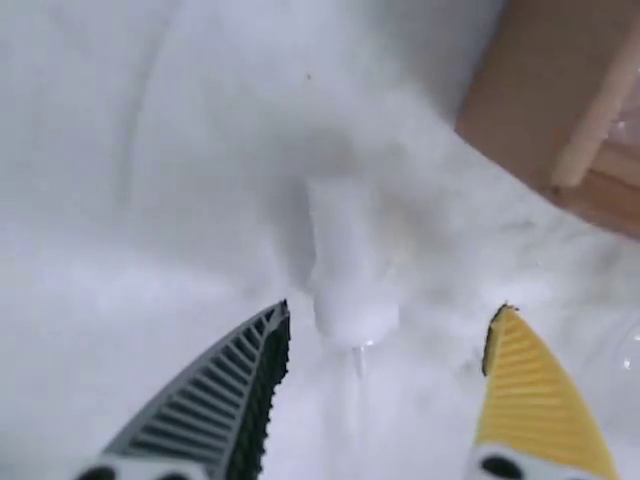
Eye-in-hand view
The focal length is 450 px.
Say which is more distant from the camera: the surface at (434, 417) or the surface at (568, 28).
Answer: The surface at (434, 417).
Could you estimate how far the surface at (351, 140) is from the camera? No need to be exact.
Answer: 124 millimeters.
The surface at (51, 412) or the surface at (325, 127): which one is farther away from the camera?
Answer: The surface at (51, 412).
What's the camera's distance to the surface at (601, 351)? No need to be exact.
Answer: 148 millimeters.
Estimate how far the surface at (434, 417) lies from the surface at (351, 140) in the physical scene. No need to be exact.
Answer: 101 millimeters.
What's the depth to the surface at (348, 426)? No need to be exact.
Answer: 161 millimeters.
